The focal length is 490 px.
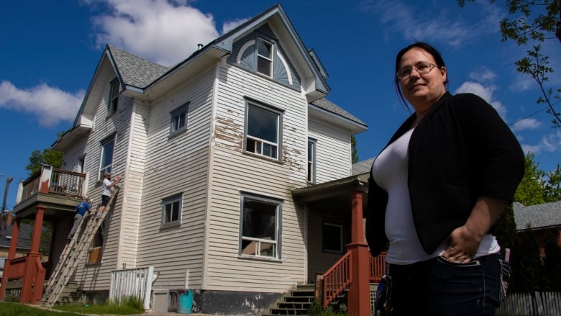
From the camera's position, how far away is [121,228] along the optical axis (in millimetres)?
15727

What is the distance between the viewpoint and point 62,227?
71.7 ft

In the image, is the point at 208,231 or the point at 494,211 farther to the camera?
the point at 208,231

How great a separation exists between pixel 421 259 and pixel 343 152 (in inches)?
704

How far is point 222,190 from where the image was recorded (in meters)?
13.8

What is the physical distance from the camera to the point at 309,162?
18078 mm

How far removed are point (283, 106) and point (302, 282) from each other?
5.64 meters

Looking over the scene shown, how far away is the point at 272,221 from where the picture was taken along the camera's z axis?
49.0 ft

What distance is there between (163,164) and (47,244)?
33133 millimetres

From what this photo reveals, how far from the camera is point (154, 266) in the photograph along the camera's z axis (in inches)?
579

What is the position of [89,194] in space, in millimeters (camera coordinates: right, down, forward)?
(-7451, 1431, 19156)

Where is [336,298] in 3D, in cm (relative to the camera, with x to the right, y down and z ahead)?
(151, 374, 1311)

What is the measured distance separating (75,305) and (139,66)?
9.22 meters

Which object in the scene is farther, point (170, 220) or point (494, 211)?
point (170, 220)

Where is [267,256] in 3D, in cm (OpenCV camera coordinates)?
(-39, 288, 1437)

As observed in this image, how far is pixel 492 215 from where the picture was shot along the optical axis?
74.6 inches

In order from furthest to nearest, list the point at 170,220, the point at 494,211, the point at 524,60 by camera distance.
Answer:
the point at 170,220 > the point at 524,60 > the point at 494,211

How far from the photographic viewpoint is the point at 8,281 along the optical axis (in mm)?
18781

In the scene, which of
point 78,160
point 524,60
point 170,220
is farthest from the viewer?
point 78,160

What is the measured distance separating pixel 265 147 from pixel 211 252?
3964mm

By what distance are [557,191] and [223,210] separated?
40.7 meters

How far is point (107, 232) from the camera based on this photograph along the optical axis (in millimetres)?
16531

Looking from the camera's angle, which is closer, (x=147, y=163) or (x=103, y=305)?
(x=103, y=305)
